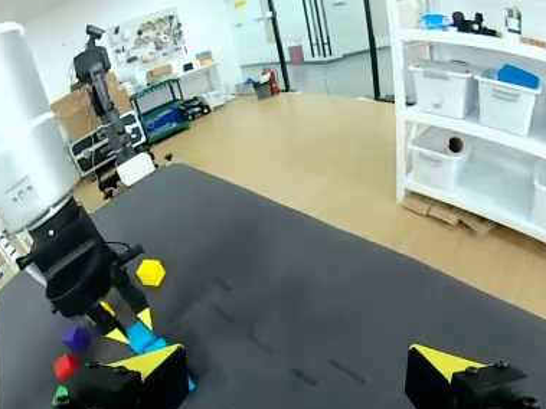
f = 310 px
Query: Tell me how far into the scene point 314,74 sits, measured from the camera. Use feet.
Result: 12.9 feet
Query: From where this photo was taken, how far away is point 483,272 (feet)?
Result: 3.7 feet
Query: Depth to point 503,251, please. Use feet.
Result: 3.9 feet
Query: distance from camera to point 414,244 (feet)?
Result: 4.6 feet
